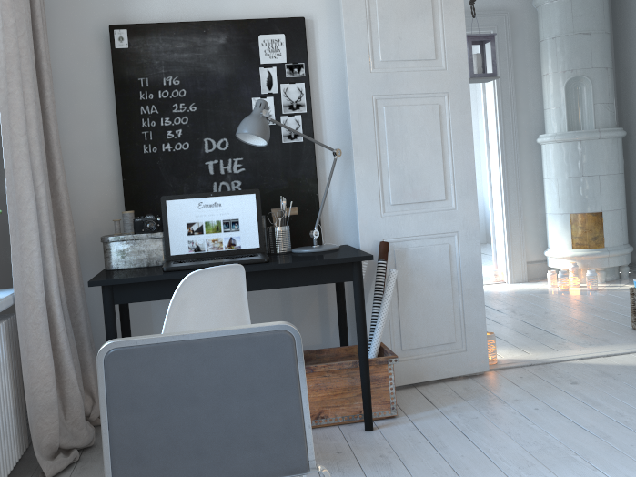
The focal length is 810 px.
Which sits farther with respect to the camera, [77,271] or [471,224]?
[471,224]

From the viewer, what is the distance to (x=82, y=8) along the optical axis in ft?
12.9

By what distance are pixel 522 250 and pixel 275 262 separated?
4515 millimetres

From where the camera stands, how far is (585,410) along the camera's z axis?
351 cm

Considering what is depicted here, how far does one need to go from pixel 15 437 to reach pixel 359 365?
139cm

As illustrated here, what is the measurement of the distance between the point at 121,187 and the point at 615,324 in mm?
3263

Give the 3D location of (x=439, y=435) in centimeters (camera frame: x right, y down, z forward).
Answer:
(50, 81, 334)

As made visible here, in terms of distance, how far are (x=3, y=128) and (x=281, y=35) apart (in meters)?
1.51

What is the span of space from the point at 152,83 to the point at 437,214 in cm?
156

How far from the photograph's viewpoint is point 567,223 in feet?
23.0

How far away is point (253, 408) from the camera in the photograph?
69.3 inches

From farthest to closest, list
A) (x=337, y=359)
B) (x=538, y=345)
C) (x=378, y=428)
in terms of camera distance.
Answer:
(x=538, y=345) → (x=337, y=359) → (x=378, y=428)

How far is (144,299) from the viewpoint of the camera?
3333mm

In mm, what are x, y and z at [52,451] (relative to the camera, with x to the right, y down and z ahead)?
(-1076, 861, 3348)

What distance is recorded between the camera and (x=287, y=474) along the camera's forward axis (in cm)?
183

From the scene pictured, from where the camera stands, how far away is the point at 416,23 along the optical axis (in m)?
4.03

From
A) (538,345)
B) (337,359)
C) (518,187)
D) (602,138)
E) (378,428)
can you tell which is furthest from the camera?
(518,187)

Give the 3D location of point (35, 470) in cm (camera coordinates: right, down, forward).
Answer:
(-115, 94, 337)

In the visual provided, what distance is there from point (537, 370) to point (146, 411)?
2954 millimetres

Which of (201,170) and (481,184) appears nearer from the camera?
(201,170)

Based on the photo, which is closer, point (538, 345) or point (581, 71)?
point (538, 345)

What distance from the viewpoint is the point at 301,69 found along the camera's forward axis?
158 inches

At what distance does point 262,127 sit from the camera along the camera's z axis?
3.54m
